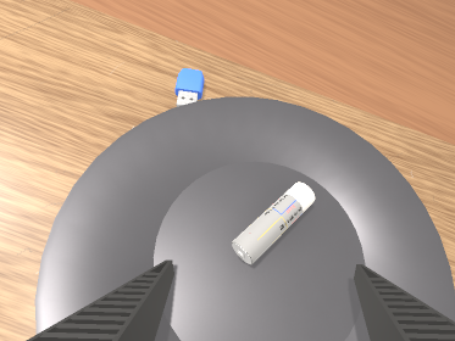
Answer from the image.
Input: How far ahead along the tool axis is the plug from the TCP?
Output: 9.2 centimetres
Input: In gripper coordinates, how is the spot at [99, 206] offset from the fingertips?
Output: Left by 7.6 centimetres, up by 2.4 centimetres, forward by 1.3 centimetres
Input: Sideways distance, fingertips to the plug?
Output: Left by 5.0 centimetres
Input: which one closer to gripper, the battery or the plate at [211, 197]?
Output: The battery
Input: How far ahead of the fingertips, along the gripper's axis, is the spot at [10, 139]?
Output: 4.5 centimetres
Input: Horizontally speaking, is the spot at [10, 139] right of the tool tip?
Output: No
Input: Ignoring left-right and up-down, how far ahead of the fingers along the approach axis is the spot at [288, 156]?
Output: 6.5 centimetres
